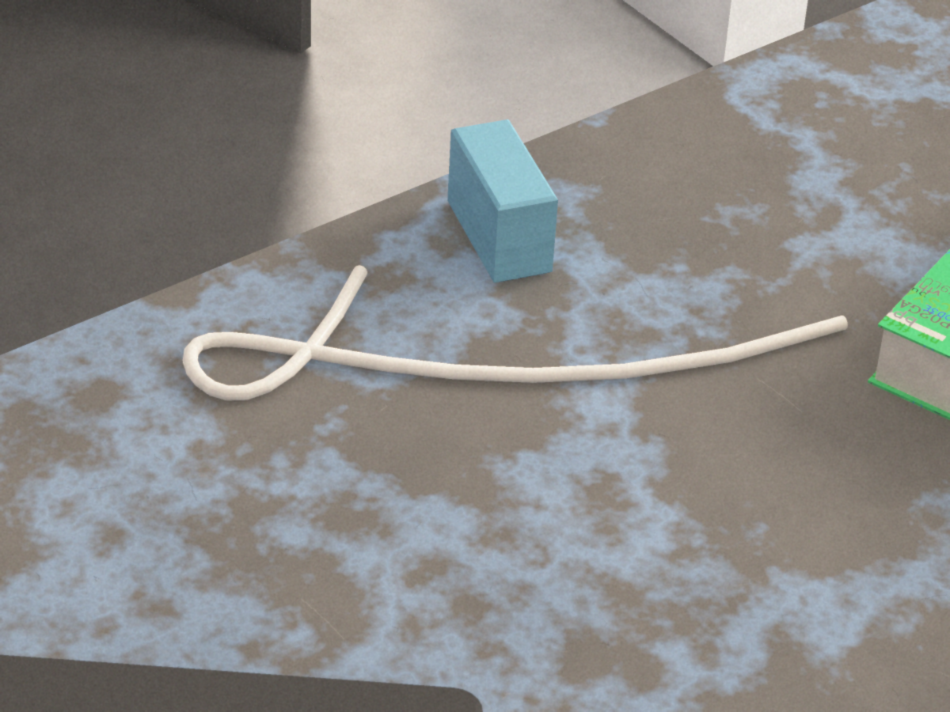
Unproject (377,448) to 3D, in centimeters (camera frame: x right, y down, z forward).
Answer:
(-3.1, 2.9, 86.4)

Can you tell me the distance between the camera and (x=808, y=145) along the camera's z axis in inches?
39.41

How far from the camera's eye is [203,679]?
769mm

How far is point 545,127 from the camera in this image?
2.354 m

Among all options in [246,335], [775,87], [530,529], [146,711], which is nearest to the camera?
[146,711]

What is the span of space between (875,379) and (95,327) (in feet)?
0.847

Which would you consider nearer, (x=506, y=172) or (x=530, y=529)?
(x=530, y=529)

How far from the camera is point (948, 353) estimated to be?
2.866 feet

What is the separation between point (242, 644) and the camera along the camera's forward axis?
2.614 ft

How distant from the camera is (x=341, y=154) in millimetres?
2311

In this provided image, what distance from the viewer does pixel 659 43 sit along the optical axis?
246.1cm

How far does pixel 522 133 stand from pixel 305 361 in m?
1.472

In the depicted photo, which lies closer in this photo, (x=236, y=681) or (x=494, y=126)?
(x=236, y=681)

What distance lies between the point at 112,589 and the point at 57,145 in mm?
1532

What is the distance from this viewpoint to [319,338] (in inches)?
35.34

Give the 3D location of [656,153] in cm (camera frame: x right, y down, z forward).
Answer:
(6.6, -7.4, 99.3)

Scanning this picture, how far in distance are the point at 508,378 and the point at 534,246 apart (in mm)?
58

